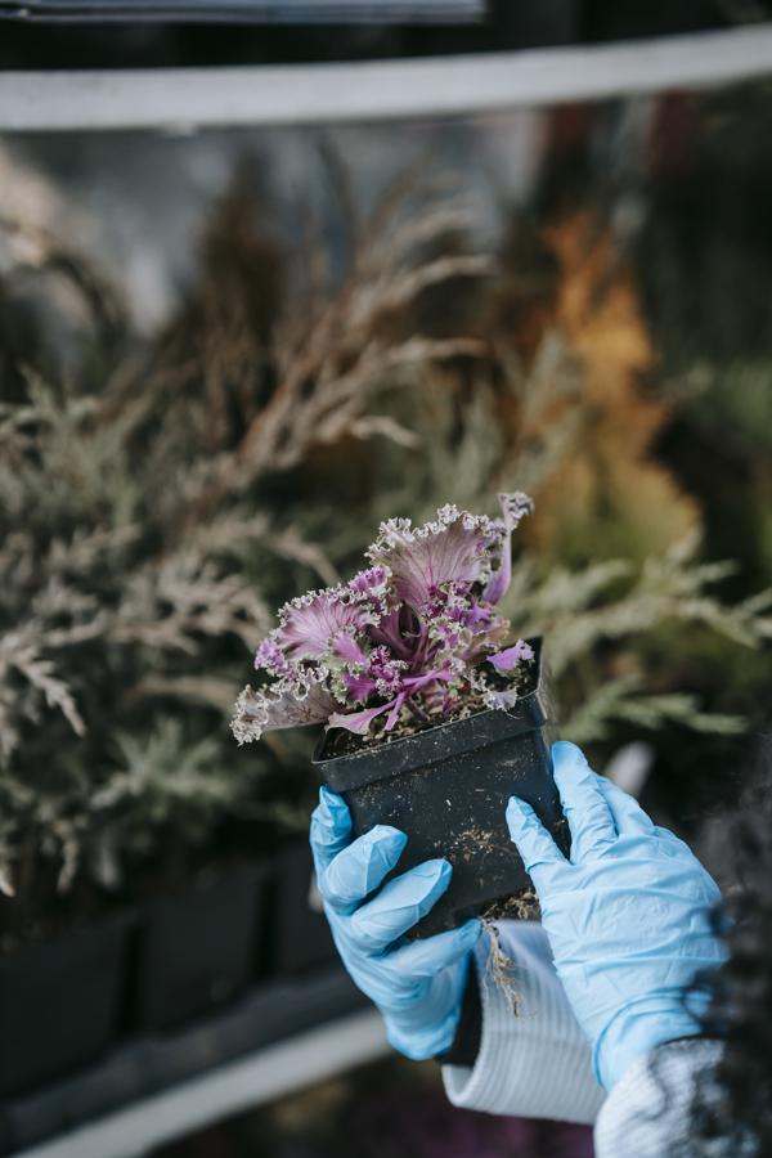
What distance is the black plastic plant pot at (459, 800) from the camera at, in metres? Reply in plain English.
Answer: The black plastic plant pot at (459, 800) sits 0.681 metres from the camera.
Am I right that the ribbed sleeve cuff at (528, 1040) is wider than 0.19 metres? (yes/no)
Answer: no
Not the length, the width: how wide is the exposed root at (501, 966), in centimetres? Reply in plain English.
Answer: The exposed root at (501, 966) measures 1.2 centimetres across.
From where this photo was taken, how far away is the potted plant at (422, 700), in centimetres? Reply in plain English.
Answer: The potted plant at (422, 700) lies at roughly 68.1 centimetres from the camera.
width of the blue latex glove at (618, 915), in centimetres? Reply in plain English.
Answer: The real-world width of the blue latex glove at (618, 915) is close to 8.2 centimetres.
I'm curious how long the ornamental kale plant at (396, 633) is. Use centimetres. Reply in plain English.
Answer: Taking its longest dimension, the ornamental kale plant at (396, 633) measures about 16.9 centimetres.
